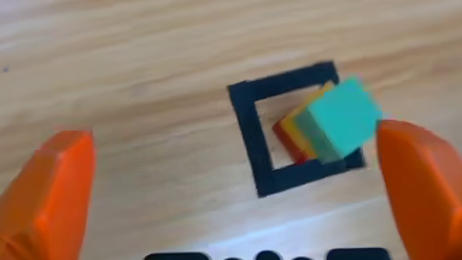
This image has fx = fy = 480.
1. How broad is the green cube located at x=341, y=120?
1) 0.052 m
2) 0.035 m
1
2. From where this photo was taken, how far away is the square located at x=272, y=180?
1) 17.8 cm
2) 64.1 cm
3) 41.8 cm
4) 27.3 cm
3
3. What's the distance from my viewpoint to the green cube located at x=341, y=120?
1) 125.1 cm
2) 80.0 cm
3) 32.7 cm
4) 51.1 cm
3
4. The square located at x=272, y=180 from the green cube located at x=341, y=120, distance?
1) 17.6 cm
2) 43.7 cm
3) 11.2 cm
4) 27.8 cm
3
